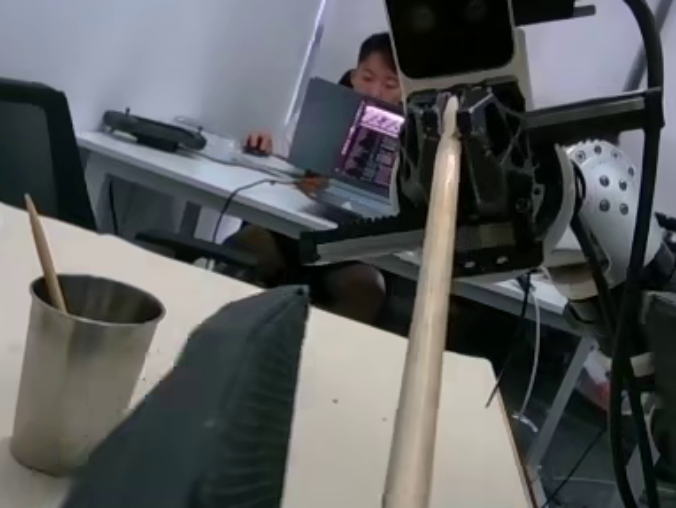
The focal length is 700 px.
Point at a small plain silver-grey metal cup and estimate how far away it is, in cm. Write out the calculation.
Location: (76, 372)
Edge pixels: (75, 469), (100, 277)
Size in the image = sqrt((100 - 75)^2 + (469 - 277)^2) = 194 px
Actual size ≈ 9.8 cm
Distance = focal length * actual size / size in the image = 700 * 9.8 / 194 = 35.4 cm
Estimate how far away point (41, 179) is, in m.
1.010
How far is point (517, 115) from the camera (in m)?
0.232
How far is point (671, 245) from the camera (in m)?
0.338
